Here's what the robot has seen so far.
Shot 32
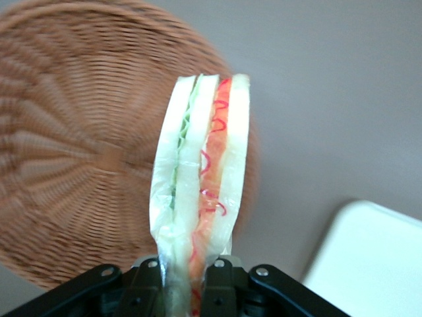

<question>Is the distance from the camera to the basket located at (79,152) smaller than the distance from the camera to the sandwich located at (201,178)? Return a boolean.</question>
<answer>false</answer>
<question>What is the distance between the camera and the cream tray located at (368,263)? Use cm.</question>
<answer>31.9 centimeters</answer>
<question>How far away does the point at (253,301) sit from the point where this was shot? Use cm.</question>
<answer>10.6 centimeters</answer>
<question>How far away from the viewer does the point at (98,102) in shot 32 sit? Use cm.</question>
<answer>26.8 centimeters</answer>
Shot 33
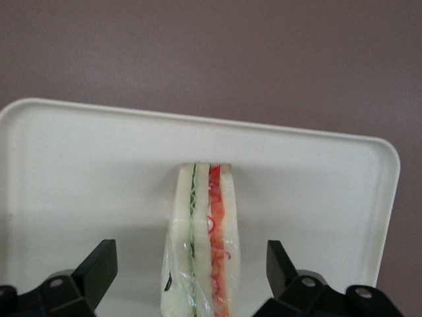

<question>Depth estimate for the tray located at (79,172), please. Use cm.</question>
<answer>22.9 centimeters</answer>
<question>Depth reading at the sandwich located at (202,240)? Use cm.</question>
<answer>18.0 centimeters</answer>
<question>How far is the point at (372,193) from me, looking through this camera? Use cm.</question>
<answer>27.2 centimeters</answer>
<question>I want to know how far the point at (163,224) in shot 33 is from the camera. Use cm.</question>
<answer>24.6 centimeters</answer>
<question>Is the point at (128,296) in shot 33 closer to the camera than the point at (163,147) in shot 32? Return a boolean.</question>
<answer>false</answer>
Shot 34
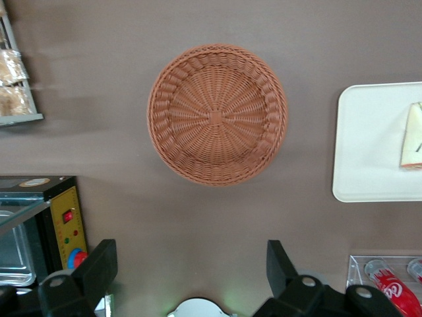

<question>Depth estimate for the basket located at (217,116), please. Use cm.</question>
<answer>57.3 centimeters</answer>
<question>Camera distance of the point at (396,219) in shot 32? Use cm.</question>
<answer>30.9 centimeters</answer>
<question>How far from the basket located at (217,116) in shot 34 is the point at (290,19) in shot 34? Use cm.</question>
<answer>24.7 centimeters</answer>
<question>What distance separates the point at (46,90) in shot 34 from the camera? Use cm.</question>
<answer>60.3 centimeters</answer>
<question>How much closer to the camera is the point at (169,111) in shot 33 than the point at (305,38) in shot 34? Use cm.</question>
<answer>29.4 centimeters</answer>
